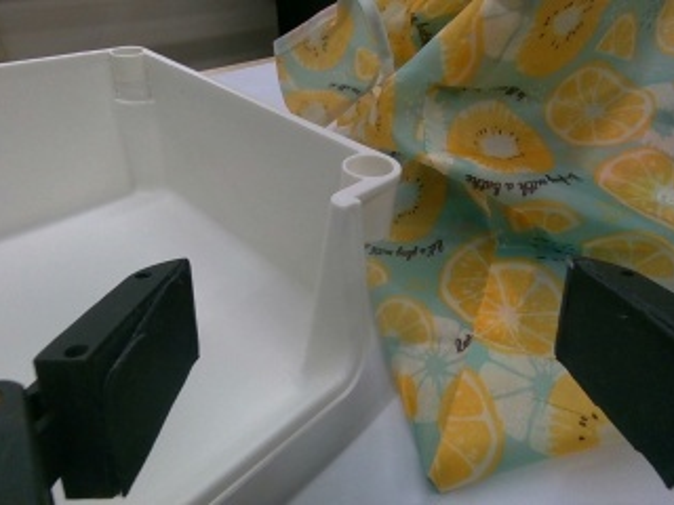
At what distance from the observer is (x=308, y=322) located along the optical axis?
7.95 inches

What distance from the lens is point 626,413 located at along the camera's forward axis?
80mm

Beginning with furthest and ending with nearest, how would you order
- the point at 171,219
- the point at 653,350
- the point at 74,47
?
1. the point at 74,47
2. the point at 171,219
3. the point at 653,350

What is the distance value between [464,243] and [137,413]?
16.5 cm

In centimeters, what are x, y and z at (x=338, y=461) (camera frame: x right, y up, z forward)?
(0.0, -7.1, 15.5)

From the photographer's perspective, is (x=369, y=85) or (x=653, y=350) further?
(x=369, y=85)

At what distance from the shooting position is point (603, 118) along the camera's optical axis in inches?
7.86

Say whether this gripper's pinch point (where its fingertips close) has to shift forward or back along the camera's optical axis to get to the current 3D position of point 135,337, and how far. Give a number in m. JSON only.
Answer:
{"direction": "back", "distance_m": 0.041}

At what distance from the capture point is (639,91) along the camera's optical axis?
0.203 m

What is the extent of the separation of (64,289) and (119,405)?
173 millimetres

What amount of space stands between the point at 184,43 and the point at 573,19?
165.7 cm

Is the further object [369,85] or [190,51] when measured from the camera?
[190,51]

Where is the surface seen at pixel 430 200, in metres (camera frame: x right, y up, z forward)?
(0.044, 0.024, 0.216)

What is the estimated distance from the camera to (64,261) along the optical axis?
225 millimetres

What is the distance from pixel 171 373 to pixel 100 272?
0.522ft

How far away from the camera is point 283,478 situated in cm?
14.9

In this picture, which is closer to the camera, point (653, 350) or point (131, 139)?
point (653, 350)

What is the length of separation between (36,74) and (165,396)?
8.41 inches

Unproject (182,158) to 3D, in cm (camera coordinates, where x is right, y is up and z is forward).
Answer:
(-8.5, 5.2, 25.0)

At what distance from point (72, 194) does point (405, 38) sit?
19.4 cm

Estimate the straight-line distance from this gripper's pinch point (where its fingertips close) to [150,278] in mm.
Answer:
52

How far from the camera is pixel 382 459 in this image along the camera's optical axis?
156mm

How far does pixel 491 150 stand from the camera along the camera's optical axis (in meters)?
0.189

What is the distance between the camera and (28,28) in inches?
47.51

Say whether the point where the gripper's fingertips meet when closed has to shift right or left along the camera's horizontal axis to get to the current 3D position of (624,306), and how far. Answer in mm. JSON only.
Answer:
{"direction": "right", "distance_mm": 42}

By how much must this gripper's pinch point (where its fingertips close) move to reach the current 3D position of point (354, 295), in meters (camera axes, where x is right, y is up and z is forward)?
(-0.003, -0.006, 0.032)

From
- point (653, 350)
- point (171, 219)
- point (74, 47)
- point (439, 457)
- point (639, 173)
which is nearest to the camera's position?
point (653, 350)
